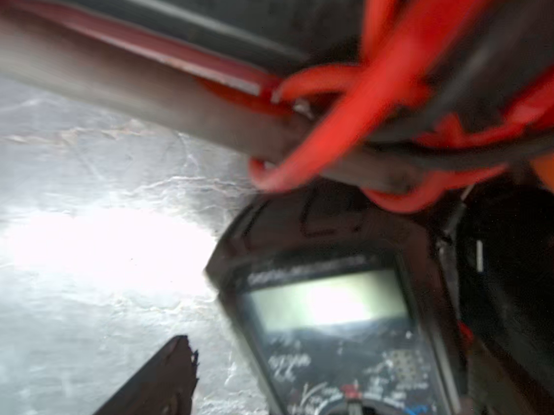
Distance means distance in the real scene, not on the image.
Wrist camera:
> Based on this photo, what's the distance between the spot at pixel column 95, row 381 and the spot at pixel column 73, row 147?
About 93 mm.
> Checking: how far is the spot at pixel column 95, row 381 from my camera right now?
About 153 mm.
> Check if the spot at pixel column 73, row 147 is closer to camera than the spot at pixel column 42, row 278. True or false?
True.
> What's the camera's distance to the spot at pixel column 34, row 141?
About 109 mm.
> Could you work out the distance between the spot at pixel column 147, row 404 and the spot at pixel column 24, row 377?
About 97 mm.
